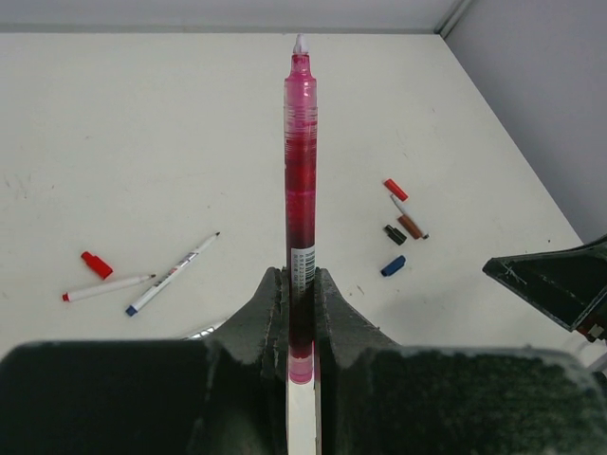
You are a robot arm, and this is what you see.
What is the depth value of the spot at 473,100 (m)? A rough figure will do. Answer in JSON.
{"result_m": 0.77}
Which is nearer in depth, the spot at 399,43 or the spot at 406,224? Answer in JSON.
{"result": "spot at 406,224"}
How far are the spot at 473,100 and the spot at 70,100 from each other (m)? A rough figure will do. Answer in JSON.
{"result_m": 0.73}
what is distance of the spot at 70,100 to the camera
Report lengths in m. A rough figure will do. Answer in JSON.
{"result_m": 0.47}
How much distance lies between the spot at 406,224 and the spot at 186,80, point to point (m)? A rough figure will do. Answer in JSON.
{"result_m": 0.39}
In this image, is the spot at 186,80 over 0.32 metres away from the camera? Answer in JSON.
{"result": true}
What's the camera's distance to the spot at 527,348 (m)? A rough figure will do. Answer in JSON.
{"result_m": 0.54}
Given 0.2 metres, is the spot at 28,99 nearer the camera than that? Answer in JSON.
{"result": false}
